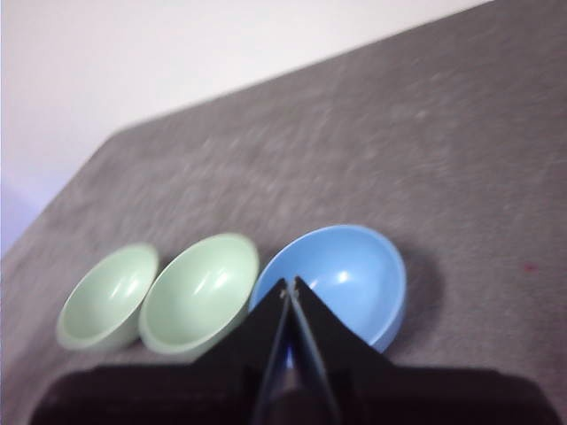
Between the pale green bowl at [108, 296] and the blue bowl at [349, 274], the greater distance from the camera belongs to the pale green bowl.
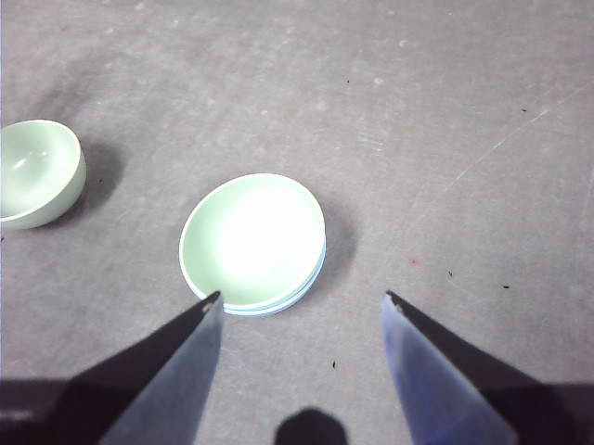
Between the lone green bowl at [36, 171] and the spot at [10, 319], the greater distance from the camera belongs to the lone green bowl at [36, 171].
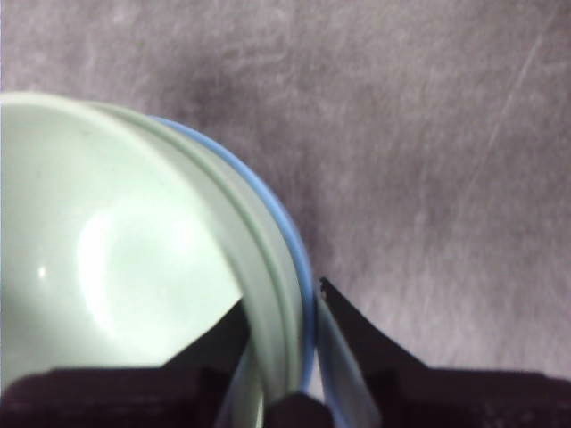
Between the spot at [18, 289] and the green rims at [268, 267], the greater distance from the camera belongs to the spot at [18, 289].
